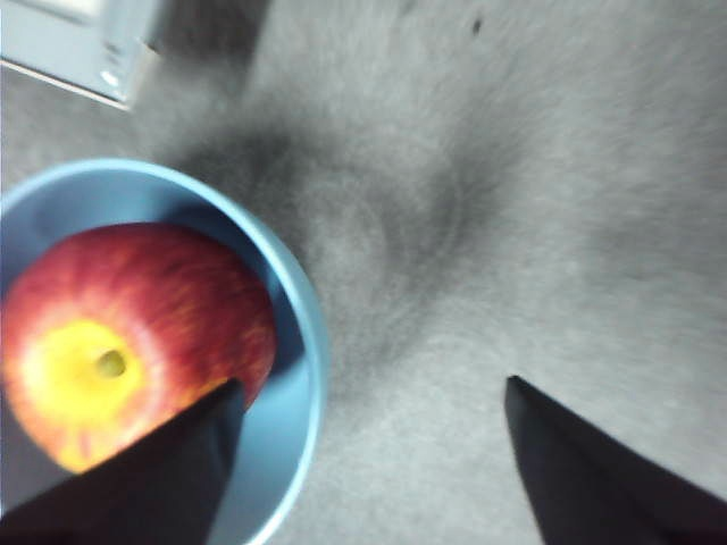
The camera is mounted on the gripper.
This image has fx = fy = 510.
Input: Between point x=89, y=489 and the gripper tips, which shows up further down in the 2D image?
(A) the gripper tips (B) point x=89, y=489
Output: (B)
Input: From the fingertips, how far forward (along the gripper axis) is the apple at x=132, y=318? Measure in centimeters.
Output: 0.9 centimeters.
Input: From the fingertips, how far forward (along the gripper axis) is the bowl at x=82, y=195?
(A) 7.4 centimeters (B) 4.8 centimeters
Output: (B)
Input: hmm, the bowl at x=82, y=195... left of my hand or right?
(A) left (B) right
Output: (A)
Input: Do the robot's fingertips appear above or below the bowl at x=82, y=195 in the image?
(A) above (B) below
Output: (B)
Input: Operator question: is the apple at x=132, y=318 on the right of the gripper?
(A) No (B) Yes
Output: (A)
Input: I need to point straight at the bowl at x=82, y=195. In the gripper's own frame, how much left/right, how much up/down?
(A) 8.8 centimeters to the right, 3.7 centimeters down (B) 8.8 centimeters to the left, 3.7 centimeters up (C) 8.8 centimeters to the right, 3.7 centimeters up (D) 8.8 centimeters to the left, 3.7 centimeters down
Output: (B)
